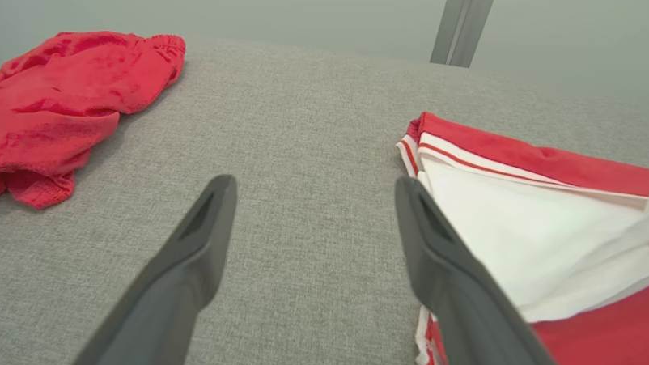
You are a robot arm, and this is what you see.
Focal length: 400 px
**Estimate the extra distance from the camera to the spot at pixel column 433, row 139 compared with the spot at pixel column 103, row 298. Report lengths in cm. Just the number.**
7.9

**I want to know how far the spot at pixel column 249, row 239 is from the camera. Report lengths in cm. Just the number.**
22.9

**camera to the spot at pixel column 412, row 359 distance pls
Report lengths in cm. Just the number.**
19.4

**The spot at pixel column 61, row 95 — depth in cm? Just the number.**
25.4

**Need to know the nearer one: the spot at pixel column 562, row 287 or the spot at pixel column 259, row 184.**
spot at pixel column 562, row 287

